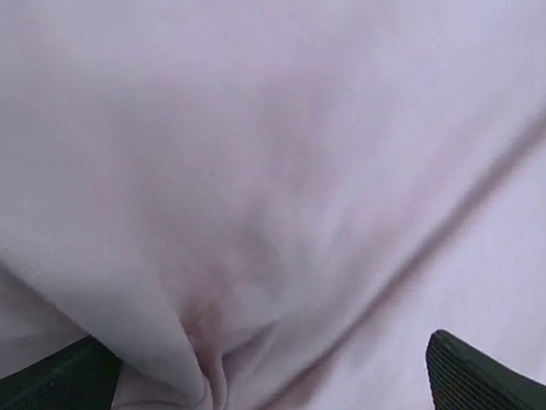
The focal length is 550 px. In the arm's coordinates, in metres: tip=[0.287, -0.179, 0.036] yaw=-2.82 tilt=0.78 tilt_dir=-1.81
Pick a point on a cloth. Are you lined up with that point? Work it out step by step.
Cloth: at (251, 160)
Going straight down, the gripper lands at: (238, 321)
Gap right in the image ≈ 0.005 m
Gap up in the image ≈ 0.048 m
Image right, in the arm's axes = (cos(yaw), sin(yaw)) = (cos(-2.82), sin(-2.82)) = (-0.949, -0.316)
Image up, in the arm's axes = (-sin(yaw), cos(yaw)) = (0.316, -0.949)
Move = gap right × image right + gap up × image up = 0.005 × (-0.949, -0.316) + 0.048 × (0.316, -0.949) = (0.010, -0.047) m
Target = tip + move = (0.287, -0.179) + (0.010, -0.047) = (0.297, -0.226) m
Length of the move = √(0.010² + (-0.047)²) = 0.048 m
Lined up (within 0.02 m)? 0.048 ≥ 0.02, so no
